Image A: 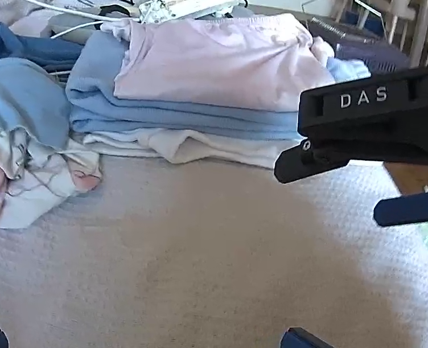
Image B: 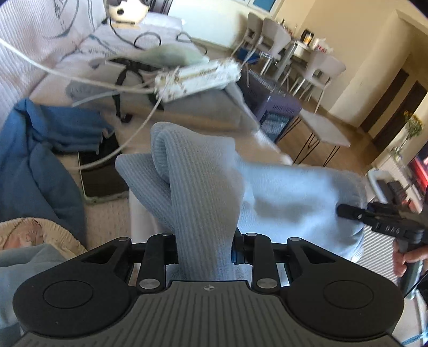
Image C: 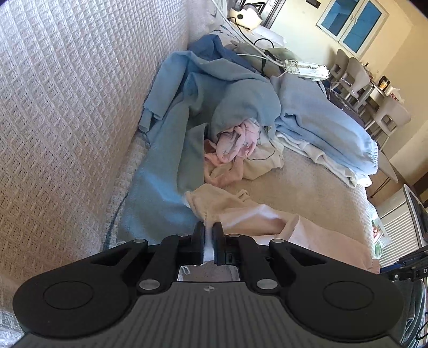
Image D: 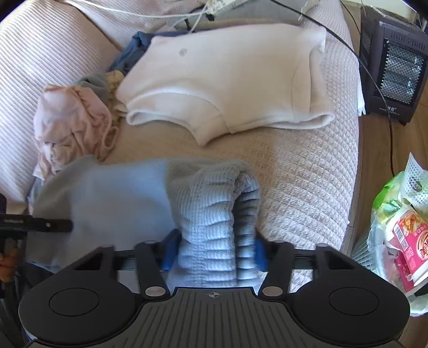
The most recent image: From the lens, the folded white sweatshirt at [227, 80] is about 213 mm away.
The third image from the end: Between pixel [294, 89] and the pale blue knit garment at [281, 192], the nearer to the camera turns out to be the pale blue knit garment at [281, 192].
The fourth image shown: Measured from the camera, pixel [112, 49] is 458 mm away.
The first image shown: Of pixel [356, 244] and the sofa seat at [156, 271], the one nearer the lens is the sofa seat at [156, 271].
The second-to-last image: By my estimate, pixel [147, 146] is 227 mm from the camera.
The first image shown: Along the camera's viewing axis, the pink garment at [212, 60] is 438 mm out.
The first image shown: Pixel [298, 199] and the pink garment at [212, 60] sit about 168 mm from each other.
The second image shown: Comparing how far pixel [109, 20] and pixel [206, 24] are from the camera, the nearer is pixel [109, 20].
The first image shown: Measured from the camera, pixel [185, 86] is 402 mm away.
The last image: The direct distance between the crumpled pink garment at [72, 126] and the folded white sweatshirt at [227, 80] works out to 261 mm.
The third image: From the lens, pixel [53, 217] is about 96 mm away.
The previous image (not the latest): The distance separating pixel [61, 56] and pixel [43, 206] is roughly 99 mm.
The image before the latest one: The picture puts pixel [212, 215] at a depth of 153 mm.
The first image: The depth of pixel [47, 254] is 317 mm.
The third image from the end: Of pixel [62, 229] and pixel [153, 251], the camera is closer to pixel [153, 251].
